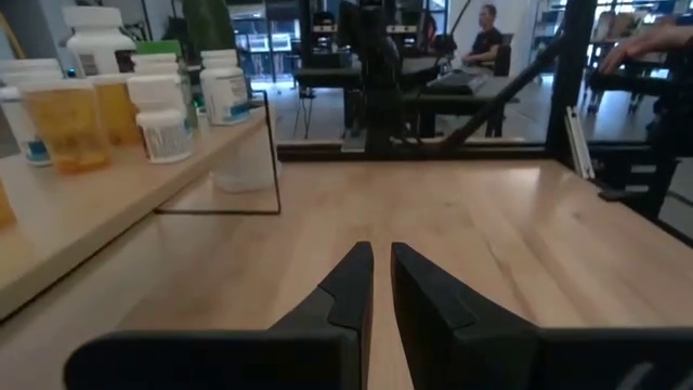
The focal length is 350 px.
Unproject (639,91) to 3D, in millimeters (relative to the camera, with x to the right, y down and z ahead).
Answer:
(597, -220, 714)

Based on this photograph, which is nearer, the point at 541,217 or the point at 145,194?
the point at 145,194

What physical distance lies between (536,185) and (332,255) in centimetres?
38.4

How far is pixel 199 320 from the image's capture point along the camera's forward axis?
1.063 ft

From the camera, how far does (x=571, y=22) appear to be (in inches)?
24.31

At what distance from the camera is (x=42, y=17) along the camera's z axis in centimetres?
391.8

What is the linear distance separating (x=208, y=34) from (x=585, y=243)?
22.38 inches

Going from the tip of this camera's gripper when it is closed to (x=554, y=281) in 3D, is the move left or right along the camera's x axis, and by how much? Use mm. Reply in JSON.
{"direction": "right", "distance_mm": 200}

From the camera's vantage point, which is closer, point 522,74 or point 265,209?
point 265,209

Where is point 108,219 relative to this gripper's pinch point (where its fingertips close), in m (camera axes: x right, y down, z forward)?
(-0.145, -0.007, 0.086)

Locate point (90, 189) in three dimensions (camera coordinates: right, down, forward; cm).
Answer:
(-17.9, -0.6, 24.0)

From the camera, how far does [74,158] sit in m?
0.267

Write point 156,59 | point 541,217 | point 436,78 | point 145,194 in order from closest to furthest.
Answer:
point 145,194, point 156,59, point 541,217, point 436,78

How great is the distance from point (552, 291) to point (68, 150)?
0.440m

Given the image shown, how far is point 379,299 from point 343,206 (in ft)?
0.724

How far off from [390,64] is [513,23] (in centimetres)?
374.0

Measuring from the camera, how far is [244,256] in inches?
16.62

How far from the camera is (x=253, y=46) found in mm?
3758

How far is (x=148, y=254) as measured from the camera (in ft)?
1.430

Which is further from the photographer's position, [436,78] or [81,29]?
[436,78]

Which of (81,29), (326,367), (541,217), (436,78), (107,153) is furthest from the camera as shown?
(436,78)

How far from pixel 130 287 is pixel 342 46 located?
0.432 meters

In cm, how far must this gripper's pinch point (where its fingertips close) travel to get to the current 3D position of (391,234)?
35.3

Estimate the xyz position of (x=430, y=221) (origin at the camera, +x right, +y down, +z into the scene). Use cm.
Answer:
(11.2, 3.2, 48.7)

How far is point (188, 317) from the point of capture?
0.328m

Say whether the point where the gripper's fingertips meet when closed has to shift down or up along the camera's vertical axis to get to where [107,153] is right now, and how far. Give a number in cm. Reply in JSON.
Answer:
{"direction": "up", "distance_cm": 5.6}

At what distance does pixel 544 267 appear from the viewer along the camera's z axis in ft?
1.250
